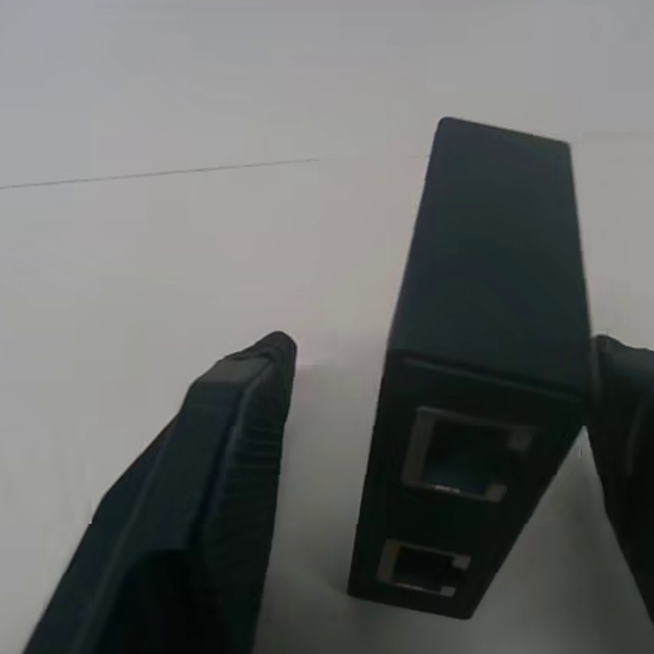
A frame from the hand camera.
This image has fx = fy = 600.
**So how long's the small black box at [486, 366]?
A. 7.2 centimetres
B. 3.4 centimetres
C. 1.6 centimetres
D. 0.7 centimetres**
A. 7.2 centimetres

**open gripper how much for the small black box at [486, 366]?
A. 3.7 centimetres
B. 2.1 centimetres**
B. 2.1 centimetres

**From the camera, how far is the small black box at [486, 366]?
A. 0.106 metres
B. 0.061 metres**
B. 0.061 metres

